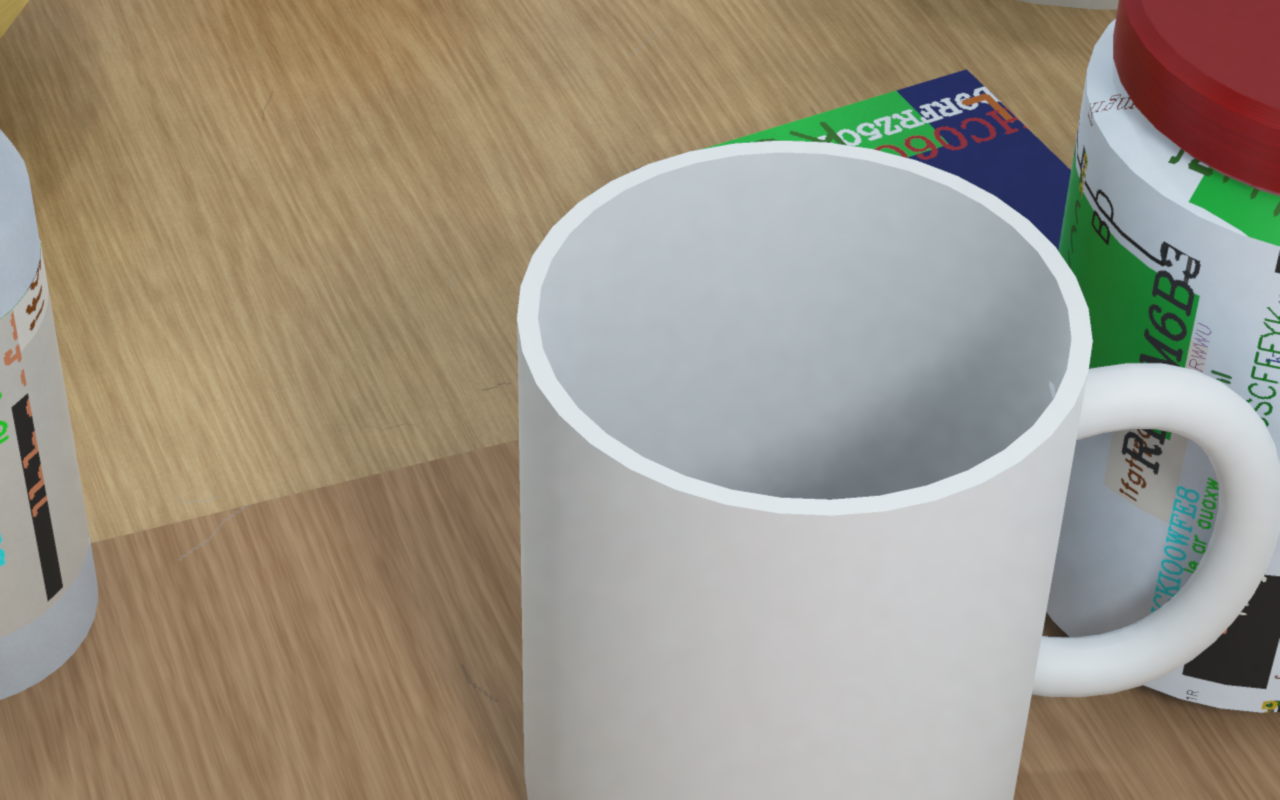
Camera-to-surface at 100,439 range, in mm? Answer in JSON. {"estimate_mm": 525}
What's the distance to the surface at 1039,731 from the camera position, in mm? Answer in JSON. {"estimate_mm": 470}
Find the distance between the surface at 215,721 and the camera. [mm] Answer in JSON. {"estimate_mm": 469}
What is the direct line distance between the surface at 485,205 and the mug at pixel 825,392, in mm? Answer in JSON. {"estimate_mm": 147}
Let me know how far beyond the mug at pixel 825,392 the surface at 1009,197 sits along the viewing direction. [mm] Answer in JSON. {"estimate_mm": 85}
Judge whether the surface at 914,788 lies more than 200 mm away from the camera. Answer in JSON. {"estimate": true}
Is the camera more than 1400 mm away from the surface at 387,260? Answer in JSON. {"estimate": false}
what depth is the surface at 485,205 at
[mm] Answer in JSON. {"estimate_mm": 582}
